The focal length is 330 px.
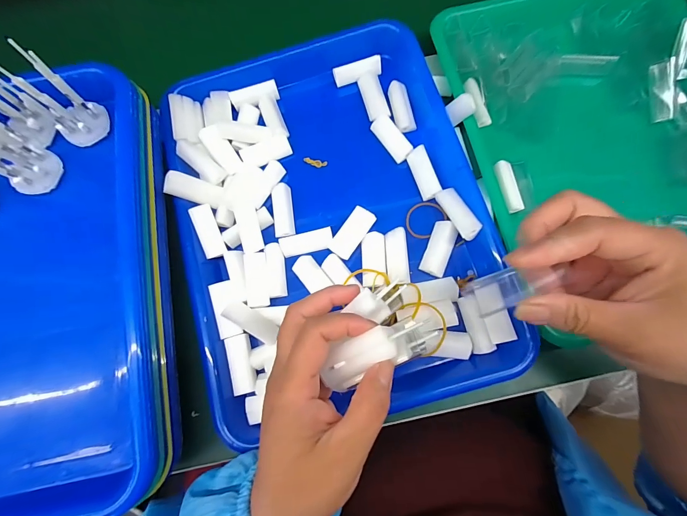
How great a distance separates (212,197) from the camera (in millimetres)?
292

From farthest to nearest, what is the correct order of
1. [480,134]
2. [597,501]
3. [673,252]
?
[480,134]
[597,501]
[673,252]

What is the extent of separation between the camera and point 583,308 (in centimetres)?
16.8

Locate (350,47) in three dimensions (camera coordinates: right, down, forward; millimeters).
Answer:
(7, -203, 318)

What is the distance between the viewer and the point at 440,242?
279mm

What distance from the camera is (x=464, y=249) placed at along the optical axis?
0.927 ft

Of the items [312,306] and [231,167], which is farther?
[231,167]

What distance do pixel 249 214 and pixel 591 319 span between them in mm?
246

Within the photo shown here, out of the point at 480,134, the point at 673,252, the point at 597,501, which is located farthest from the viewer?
the point at 480,134

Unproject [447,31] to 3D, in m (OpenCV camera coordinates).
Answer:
(0.101, -0.221, 0.322)

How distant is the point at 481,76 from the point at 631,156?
0.16m

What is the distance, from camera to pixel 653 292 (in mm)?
159

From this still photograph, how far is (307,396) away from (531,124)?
0.31 metres

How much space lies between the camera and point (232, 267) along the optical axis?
0.28 m

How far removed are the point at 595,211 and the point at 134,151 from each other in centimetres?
31.5

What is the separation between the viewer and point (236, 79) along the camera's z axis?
1.052 feet

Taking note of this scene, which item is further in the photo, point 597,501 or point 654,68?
point 654,68

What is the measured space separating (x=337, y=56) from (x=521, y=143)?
0.19 meters

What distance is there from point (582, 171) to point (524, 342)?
180 mm

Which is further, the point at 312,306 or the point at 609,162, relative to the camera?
the point at 609,162

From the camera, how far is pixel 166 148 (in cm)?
30.0

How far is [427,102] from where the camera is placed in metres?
0.30

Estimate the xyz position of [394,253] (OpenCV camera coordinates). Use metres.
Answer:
(0.042, -0.004, 0.277)
